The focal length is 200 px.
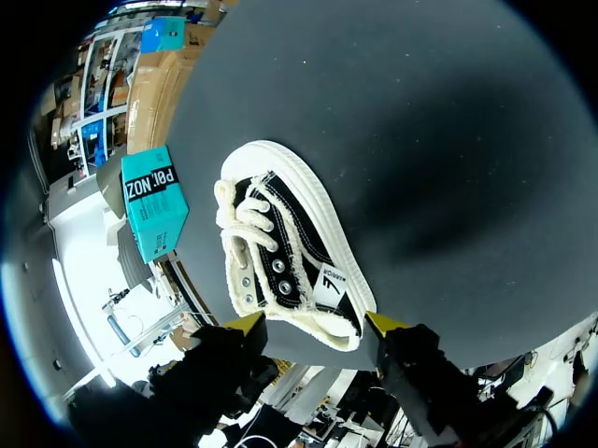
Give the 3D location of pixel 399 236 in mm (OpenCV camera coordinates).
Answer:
(82, -1, 170)

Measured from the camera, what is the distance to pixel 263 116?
0.647ft

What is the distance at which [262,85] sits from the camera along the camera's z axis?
7.08 inches

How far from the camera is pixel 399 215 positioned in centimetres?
16.2

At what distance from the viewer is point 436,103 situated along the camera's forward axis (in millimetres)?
104

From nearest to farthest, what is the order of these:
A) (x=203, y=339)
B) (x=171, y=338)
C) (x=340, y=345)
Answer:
1. (x=203, y=339)
2. (x=340, y=345)
3. (x=171, y=338)

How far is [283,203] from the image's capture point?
17.1 cm

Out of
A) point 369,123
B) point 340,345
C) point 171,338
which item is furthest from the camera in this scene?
point 171,338

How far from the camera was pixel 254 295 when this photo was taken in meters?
0.190

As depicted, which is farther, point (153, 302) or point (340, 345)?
point (153, 302)

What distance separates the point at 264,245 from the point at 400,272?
133 millimetres

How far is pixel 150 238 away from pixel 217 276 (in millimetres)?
212

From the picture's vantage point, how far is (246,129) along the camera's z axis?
0.220 m

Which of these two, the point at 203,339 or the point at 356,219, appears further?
the point at 356,219

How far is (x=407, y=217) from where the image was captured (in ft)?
0.520

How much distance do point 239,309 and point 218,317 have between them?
57.8 cm

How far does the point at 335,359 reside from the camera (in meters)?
0.310

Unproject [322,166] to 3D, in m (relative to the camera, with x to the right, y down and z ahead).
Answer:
(0.011, -0.071, 0.186)

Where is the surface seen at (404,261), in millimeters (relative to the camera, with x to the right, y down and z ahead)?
(91, 23, 176)

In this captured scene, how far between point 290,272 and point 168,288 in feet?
4.573

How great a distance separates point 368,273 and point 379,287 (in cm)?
2.0

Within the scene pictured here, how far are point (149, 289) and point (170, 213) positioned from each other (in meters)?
2.559
